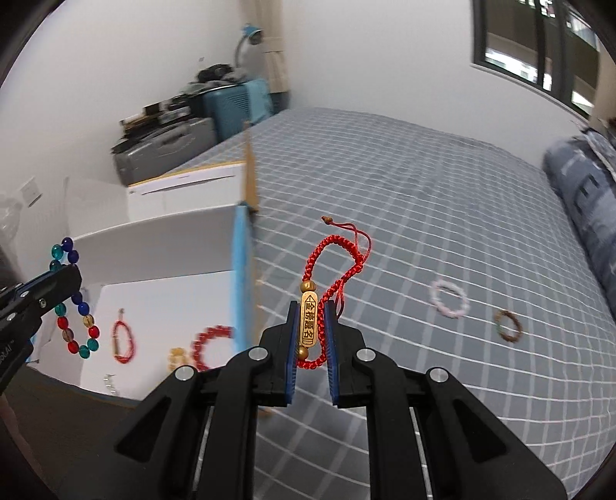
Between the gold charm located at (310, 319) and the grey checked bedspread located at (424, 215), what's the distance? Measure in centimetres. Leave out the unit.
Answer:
47.4
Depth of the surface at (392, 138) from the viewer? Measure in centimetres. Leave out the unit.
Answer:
86.3
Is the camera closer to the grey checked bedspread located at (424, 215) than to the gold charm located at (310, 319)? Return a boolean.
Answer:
False
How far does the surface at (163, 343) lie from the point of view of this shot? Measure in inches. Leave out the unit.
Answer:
10.4
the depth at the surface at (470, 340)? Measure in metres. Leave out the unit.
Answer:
0.261
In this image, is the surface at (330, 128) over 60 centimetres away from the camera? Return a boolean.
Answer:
True
